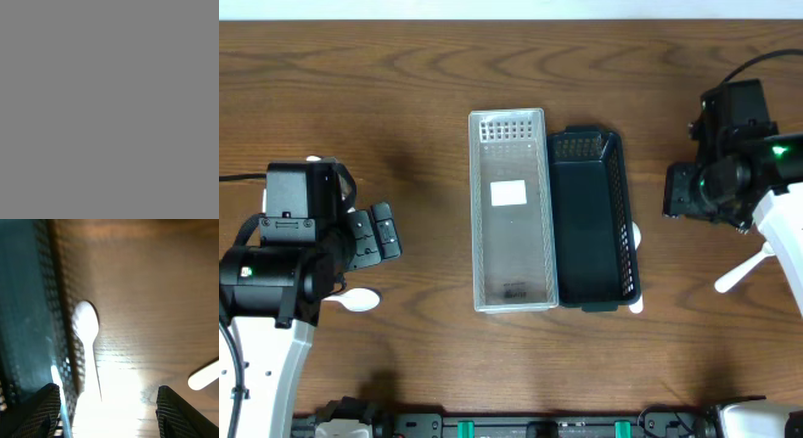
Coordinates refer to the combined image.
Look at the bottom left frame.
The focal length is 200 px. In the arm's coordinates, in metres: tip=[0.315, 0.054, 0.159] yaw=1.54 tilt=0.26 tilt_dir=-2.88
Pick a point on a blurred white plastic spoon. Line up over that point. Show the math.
Blurred white plastic spoon: pixel (86, 331)
Where the gripper would land: (117, 331)
Offset right in the image ≈ -0.042 m
Offset up in the image ≈ -0.001 m
Image right, in the arm's axes = (cos(yaw), sin(yaw)) = (cos(1.54), sin(1.54)) = (0.031, 1.000)
Image up, in the arm's axes = (-sin(yaw), cos(yaw)) = (-1.000, 0.031)
Move = offset right × image right + offset up × image up = -0.042 × (0.031, 1.000) + (-0.001) × (-1.000, 0.031) = (0.000, -0.042) m
Goal = tip + move = (0.315, 0.054) + (0.000, -0.042) = (0.315, 0.012) m
Distance to move = √(0.000² + (-0.042)²) = 0.042 m
Already lined up (within 0.02 m)? 0.042 ≥ 0.02, so no
